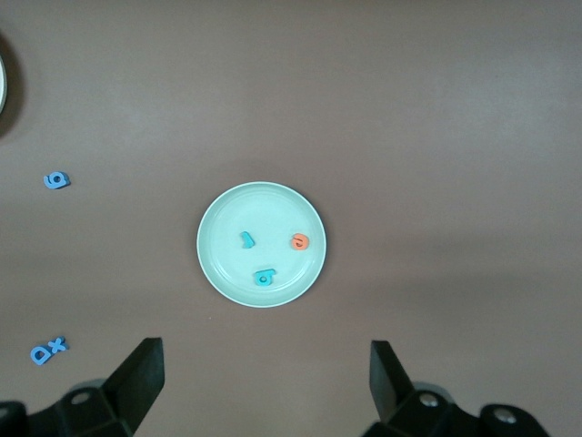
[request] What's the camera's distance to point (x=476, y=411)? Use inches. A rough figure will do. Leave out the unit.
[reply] 24
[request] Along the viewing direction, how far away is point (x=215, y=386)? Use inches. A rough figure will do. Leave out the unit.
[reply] 24
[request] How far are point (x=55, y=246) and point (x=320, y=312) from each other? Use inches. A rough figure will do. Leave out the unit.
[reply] 18
